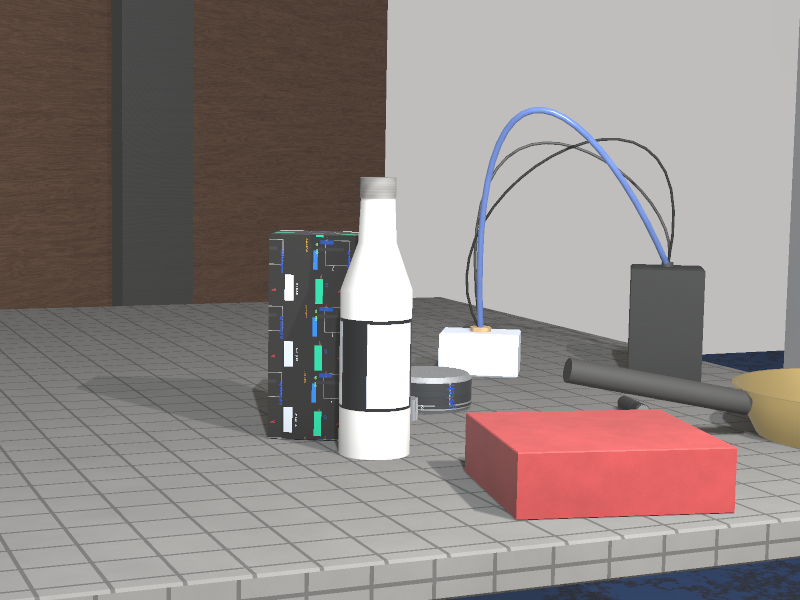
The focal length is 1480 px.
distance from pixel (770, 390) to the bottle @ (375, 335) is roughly 0.45 m
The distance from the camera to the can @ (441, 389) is 1.43 m.
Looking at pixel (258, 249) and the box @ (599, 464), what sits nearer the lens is the box @ (599, 464).
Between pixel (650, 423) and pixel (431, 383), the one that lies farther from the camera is pixel (431, 383).
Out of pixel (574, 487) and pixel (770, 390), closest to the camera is pixel (574, 487).
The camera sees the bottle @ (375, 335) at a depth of 1.21 m.
